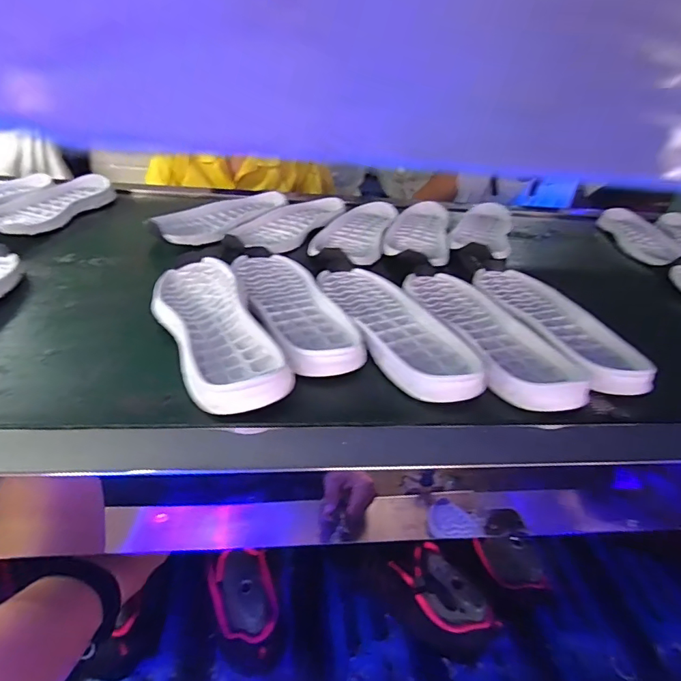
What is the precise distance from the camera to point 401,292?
0.578 m

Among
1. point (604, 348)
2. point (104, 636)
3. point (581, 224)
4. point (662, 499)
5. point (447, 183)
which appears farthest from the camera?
point (447, 183)

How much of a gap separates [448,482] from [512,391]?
1.465 feet

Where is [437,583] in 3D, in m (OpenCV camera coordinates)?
(0.114, 0.287, 0.549)

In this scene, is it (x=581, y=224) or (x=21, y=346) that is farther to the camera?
(x=581, y=224)

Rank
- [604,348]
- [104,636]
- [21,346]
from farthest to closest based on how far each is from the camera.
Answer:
[604,348] > [21,346] > [104,636]

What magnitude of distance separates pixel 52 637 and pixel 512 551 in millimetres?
525

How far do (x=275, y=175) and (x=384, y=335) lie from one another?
115.0 centimetres

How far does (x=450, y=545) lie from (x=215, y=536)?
342mm

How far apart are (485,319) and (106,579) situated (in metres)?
0.455

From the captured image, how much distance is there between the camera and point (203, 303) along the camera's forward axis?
51.5 cm

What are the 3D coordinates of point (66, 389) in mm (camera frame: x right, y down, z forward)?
(-227, 41, 384)

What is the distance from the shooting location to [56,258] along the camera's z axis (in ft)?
1.988

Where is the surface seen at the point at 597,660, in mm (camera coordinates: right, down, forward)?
(328, 409, 594)

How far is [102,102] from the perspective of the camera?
71.27 inches

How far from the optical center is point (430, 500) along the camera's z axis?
2.401 feet

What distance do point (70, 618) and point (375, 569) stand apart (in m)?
0.397

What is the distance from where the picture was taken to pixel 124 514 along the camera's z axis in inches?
25.50

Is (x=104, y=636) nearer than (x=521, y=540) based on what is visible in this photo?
Yes

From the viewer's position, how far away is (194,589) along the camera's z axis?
611mm

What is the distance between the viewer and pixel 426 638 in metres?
0.589

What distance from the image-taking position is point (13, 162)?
1.444m

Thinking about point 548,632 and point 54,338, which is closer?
point 54,338
